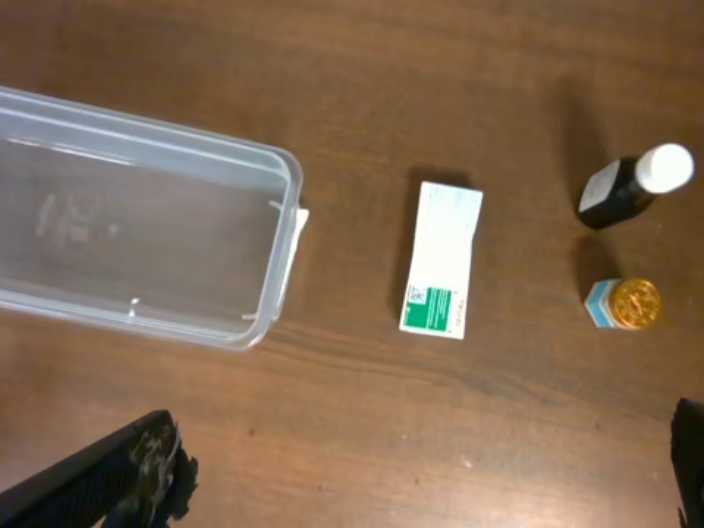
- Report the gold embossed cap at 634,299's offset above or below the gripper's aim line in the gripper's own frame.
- down: 10.8cm
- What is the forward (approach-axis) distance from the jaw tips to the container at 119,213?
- 30.1cm
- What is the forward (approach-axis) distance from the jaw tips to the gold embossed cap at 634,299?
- 25.2cm
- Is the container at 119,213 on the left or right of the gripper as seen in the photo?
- left
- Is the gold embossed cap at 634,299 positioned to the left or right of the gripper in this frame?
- right
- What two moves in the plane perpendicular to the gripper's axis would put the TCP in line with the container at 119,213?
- left: 24.1cm / down: 5.5cm
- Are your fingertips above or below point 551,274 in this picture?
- below
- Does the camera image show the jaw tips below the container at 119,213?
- yes
